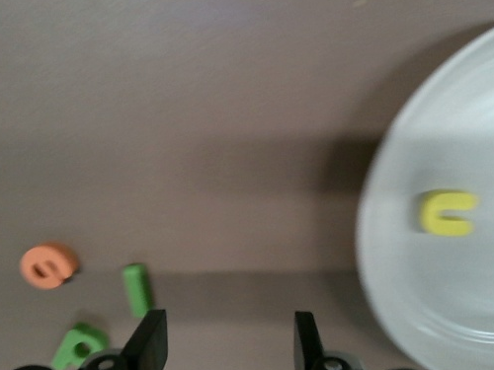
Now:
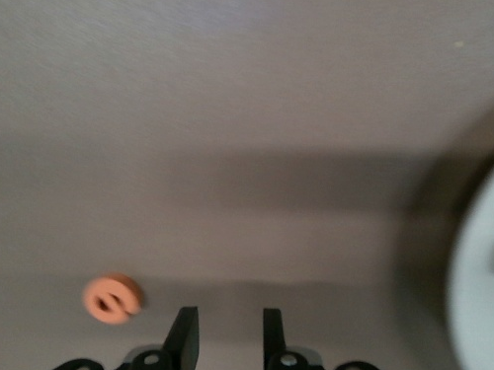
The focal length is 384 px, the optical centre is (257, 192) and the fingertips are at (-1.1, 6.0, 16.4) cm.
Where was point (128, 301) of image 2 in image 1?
[63, 268]
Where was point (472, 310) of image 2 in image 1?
[393, 266]
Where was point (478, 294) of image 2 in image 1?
[399, 250]
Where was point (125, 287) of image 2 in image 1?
[62, 255]
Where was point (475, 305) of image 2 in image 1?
[393, 260]
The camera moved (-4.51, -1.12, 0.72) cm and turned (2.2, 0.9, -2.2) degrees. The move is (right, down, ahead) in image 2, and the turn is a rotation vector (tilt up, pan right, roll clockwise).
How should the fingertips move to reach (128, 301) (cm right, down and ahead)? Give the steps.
In image 1: (63, 268)
Lens distortion: small
Without the rotation = (63, 268) rotated by (-2.2, -0.9, 2.2) degrees = (51, 276)
Disparity in x = 51 − 128 = -77 px
Pixels from centre = 51 − 257 = -206 px
Depth = (focal length × move right − pixels from centre × move ahead) / disparity = (384 × (-4.51) − (-206) × 0.72) / (-77) = (-1731.84 − (-148.32)) / (-77) = -1583.52 / (-77) = 20.6 cm
Right of the camera = (x − centre x) × depth / focal length = (128 − 257) × 20.6 / 384 = -6.9 cm
Down from the camera = (y − centre y) × depth / focal length = (301 − 192) × 20.6 / 384 = 5.8 cm
Offset = (right, down, depth) − fingertips = (-6.9, 5.8, 20.6) − (-1.1, 6.0, 16.4) = (-5.8, -0.2, 4.2) cm
Would the fingertips close on that exact spot? no
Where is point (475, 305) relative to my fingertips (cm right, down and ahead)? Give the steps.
In image 1: (393, 260)
Lens distortion: small
Without the rotation = (393, 260) rotated by (-2.2, -0.9, 2.2) degrees = (384, 280)
Disparity in x = 384 − 475 = -91 px
Pixels from centre = 384 − 257 = 127 px
Depth = (focal length × move right − pixels from centre × move ahead) / disparity = (384 × (-4.51) − 127 × 0.72) / (-91) = (-1731.84 − 91.44) / (-91) = -1823.28 / (-91) = 20.0 cm
Right of the camera = (x − centre x) × depth / focal length = (475 − 257) × 20.0 / 384 = 11.4 cm
Down from the camera = (y − centre y) × depth / focal length = (305 − 192) × 20.0 / 384 = 5.9 cm
Offset = (right, down, depth) − fingertips = (11.4, 5.9, 20.0) − (-1.1, 6.0, 16.4) = (12.5, -0.1, 3.6) cm
Would the fingertips close on that exact spot? no
